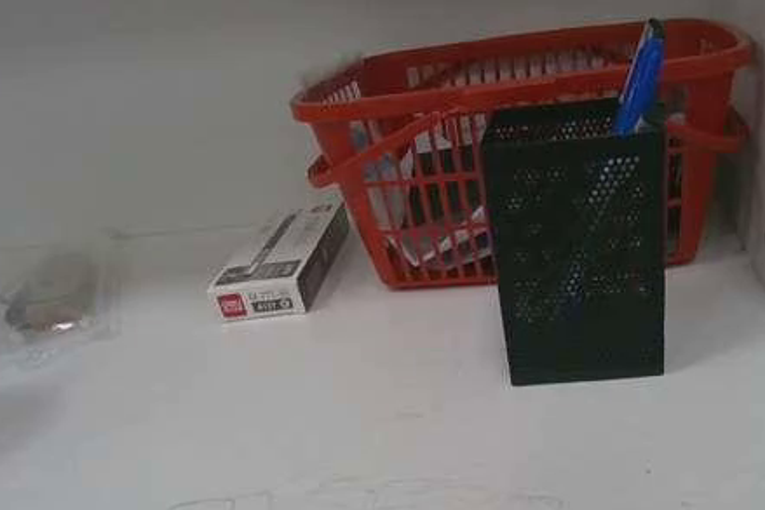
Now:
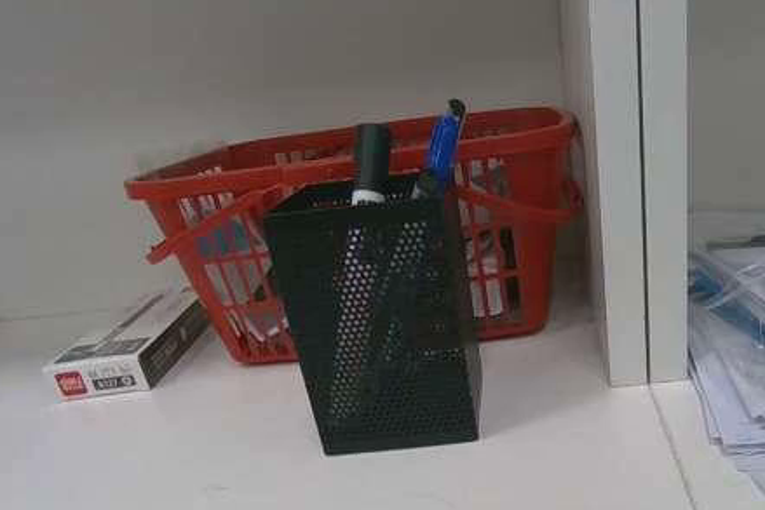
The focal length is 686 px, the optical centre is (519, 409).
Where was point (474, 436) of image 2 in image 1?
[660, 370]
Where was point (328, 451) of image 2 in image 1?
[515, 381]
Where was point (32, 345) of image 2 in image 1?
[168, 263]
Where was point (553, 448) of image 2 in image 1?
[742, 385]
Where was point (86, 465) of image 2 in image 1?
[271, 388]
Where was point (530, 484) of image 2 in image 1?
[730, 422]
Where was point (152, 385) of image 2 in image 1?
[307, 308]
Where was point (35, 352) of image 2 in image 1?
[174, 271]
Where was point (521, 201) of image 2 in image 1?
[697, 127]
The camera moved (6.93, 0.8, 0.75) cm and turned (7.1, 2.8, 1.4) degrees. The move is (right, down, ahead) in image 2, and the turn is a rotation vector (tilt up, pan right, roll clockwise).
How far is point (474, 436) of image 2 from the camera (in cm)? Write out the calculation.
In image 1: (660, 370)
Lens distortion: small
With the camera's turn undone = (660, 370) rotated by (-7.1, -2.8, -1.4) degrees = (625, 452)
Disparity in x = 625 - 474 = 151 px
Pixels from centre = 625 - 519 = 106 px
Depth = (focal length * move right - pixels from centre * move ahead) / disparity = (686 * 6.93 - 106 * 0.75) / 151 = (4753.98 - 79.5) / 151 = 4674.48 / 151 = 31.0 cm
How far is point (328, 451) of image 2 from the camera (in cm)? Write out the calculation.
In image 1: (515, 381)
Lens distortion: small
With the camera's turn undone = (515, 381) rotated by (-7.1, -2.8, -1.4) degrees = (482, 467)
Disparity in x = 482 - 328 = 154 px
Pixels from centre = 482 - 519 = -37 px
Depth = (focal length * move right - pixels from centre * move ahead) / disparity = (686 * 6.93 - (-37) * 0.75) / 154 = (4753.98 - (-27.75)) / 154 = 4781.73 / 154 = 31.1 cm
